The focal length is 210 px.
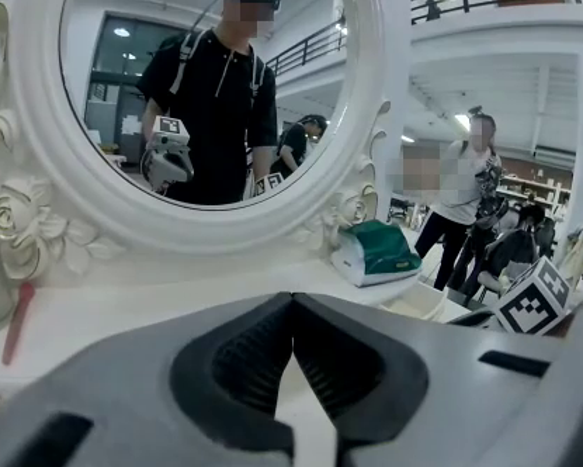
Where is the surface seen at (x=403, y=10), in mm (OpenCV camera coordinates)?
(309, -572, 329)

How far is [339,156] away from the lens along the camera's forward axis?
330 mm

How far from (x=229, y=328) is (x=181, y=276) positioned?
8.95 inches

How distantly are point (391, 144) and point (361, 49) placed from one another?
0.737ft

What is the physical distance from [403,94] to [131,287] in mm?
673

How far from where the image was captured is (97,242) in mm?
198

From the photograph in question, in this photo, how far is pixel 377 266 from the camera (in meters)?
0.331

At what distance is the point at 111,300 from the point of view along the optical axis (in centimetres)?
21.5

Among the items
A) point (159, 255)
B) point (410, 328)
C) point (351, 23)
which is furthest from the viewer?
point (351, 23)

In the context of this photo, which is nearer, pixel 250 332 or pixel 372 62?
pixel 250 332

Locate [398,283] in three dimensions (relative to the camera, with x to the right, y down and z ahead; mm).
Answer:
(185, 92, 354)

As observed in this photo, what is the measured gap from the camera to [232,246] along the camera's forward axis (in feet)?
0.927

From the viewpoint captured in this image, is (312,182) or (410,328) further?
(312,182)

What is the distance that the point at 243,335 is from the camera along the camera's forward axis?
0.076 metres

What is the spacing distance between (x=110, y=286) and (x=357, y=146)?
1.387ft

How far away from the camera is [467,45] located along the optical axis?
51.61 inches

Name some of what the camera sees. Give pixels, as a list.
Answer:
- red stick (16, 321)

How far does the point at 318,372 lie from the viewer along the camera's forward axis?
95mm
